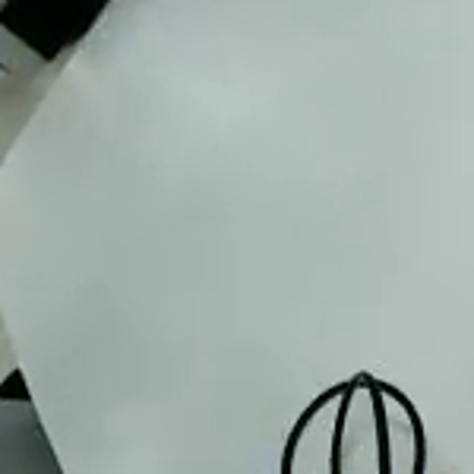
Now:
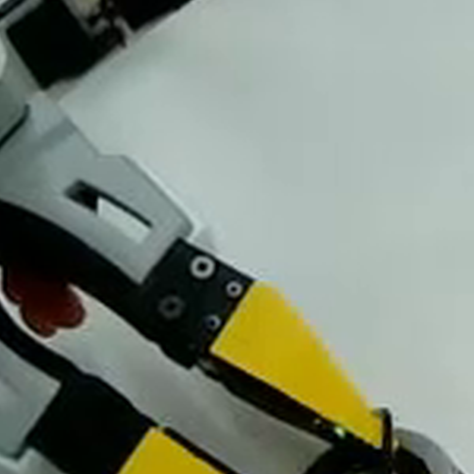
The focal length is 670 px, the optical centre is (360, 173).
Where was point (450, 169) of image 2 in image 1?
out of view
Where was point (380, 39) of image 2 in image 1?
out of view
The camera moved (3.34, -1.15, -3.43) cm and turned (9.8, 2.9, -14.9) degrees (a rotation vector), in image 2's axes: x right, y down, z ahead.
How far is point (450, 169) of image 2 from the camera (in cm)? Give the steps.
Match in image 1: out of view, so can't triangulate
Depth ≈ 24.8 cm
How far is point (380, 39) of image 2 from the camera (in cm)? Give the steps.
Match in image 1: out of view, so can't triangulate
Depth ≈ 36.4 cm
